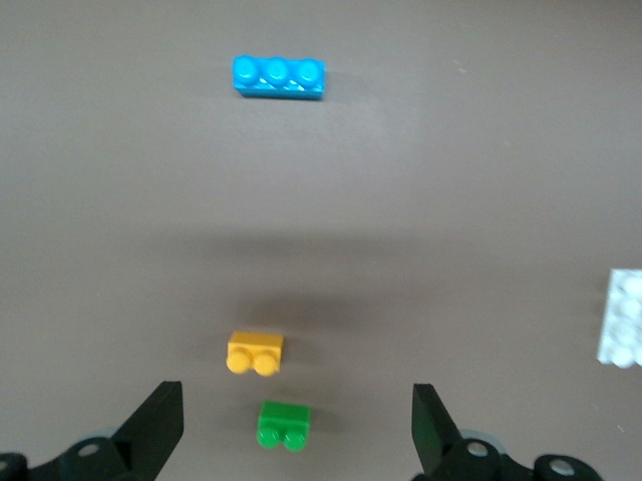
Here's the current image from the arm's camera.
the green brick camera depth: 48.1 cm.
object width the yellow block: 6.1 cm.
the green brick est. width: 6.1 cm.
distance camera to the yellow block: 46.2 cm.
